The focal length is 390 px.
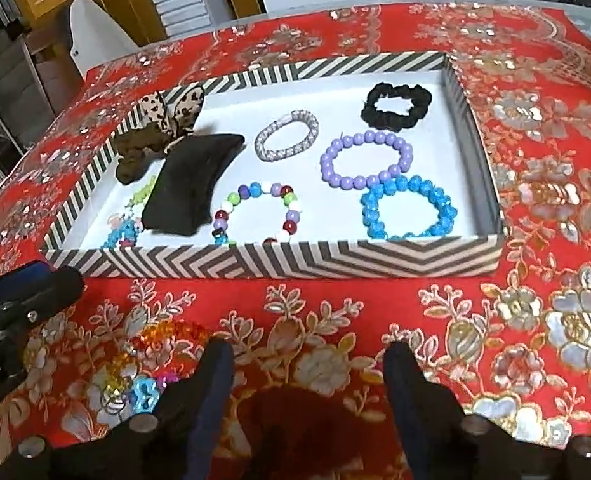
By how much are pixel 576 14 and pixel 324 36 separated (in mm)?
428

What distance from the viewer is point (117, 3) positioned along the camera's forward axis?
1.029 meters

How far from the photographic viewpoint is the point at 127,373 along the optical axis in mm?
220

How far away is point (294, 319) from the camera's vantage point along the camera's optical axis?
21.8 centimetres

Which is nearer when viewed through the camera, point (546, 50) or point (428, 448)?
point (428, 448)

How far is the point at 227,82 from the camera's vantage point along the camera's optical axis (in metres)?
0.377

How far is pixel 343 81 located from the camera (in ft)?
1.168

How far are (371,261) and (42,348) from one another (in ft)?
0.835

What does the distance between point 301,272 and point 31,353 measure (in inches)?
8.96

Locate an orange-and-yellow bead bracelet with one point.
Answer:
(150,360)

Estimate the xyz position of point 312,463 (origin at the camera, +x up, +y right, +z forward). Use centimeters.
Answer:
(-10.6, 0.8, 16.3)

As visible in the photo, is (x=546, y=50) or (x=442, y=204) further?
(x=546, y=50)

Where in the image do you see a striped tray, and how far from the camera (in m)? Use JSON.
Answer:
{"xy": [258, 259], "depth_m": 0.217}

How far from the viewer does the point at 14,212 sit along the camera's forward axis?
40.9 cm

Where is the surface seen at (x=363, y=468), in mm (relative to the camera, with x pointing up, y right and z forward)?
(-105, 31, 155)

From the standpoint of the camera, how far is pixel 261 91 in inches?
14.92

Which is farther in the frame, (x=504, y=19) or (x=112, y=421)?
(x=504, y=19)

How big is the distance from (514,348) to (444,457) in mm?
131

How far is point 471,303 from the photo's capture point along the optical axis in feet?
0.640
